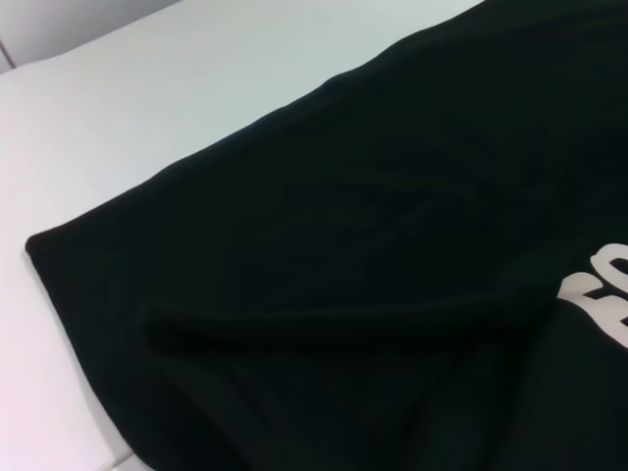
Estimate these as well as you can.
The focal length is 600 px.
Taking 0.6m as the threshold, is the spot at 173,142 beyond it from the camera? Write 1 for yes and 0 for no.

0

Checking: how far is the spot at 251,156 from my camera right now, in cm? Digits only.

43.5

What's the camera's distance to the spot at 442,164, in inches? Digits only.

15.3

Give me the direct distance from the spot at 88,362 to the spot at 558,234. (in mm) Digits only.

264

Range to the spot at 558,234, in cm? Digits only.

32.8

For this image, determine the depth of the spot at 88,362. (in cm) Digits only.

32.6

